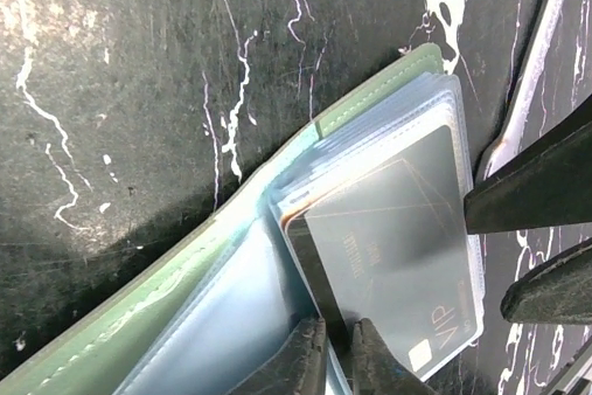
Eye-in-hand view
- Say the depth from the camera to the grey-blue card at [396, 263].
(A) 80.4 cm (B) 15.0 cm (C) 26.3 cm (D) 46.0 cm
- B
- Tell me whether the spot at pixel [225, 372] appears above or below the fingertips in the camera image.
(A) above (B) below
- B
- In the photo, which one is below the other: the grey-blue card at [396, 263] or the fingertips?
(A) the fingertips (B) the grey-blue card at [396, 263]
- A
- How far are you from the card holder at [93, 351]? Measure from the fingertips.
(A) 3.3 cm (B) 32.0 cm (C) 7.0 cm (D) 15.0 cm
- C
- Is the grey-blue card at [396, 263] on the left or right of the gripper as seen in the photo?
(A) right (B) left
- A
